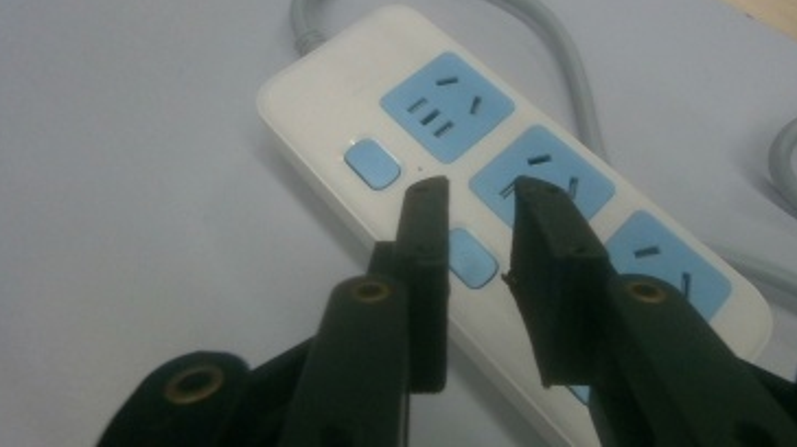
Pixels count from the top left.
Input: Before I do anything, I need to know how wide the pale blue switch button located at (x=366, y=156) is. Reply in plain English.
Output: The width across the pale blue switch button located at (x=366, y=156) works out to 1.1 cm.
Input: How much distance separates the camera from the power strip located at (x=390, y=112)? Reply in plain English.
Output: In camera coordinates, the power strip located at (x=390, y=112) has a depth of 15.9 cm.
Input: camera to the pale blue switch button located at (x=366, y=156) distance pls
Reply in plain English.
Output: In this image, the depth of the pale blue switch button located at (x=366, y=156) is roughly 15.2 cm.
